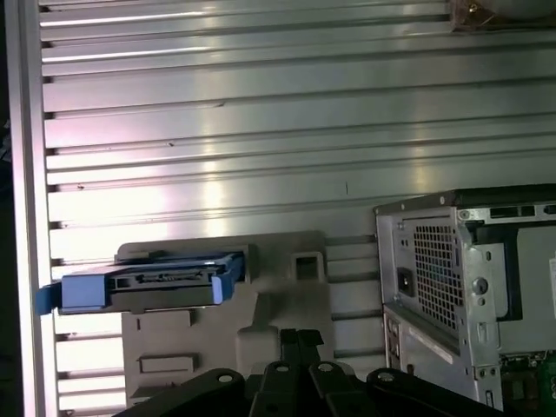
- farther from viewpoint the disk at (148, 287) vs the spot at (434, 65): the spot at (434, 65)
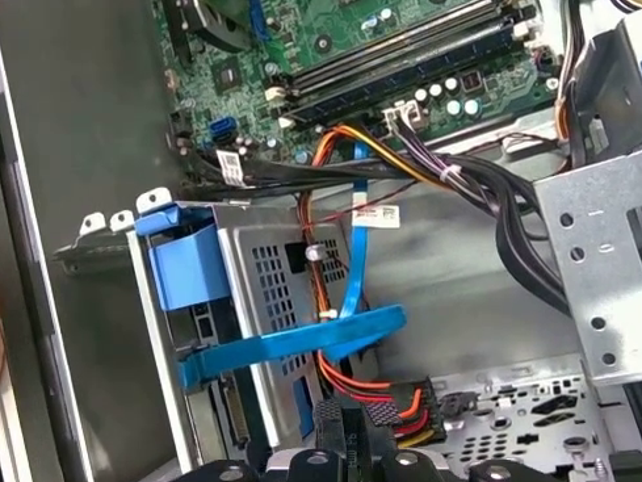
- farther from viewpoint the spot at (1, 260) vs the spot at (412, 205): the spot at (412, 205)
